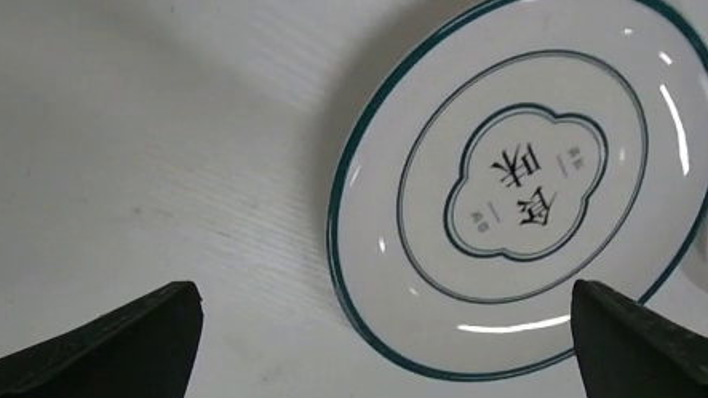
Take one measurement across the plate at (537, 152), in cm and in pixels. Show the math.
True size ≈ 17.6 cm
Opposite edges: (344, 311), (702, 45)
Size in pixels = √((702 - 344)² + (311 - 45)²) = 446 px
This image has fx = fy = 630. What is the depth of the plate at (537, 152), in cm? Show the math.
Depth = focal length · true size / size in pixels = 630 · 17.6 / 446 = 24.9 cm
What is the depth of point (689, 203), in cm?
29.0
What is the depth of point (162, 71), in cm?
20.0
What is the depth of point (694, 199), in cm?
28.9
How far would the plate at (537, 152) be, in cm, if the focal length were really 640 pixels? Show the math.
Depth = focal length · true size / size in pixels = 640 · 17.6 / 446 = 25.3 cm
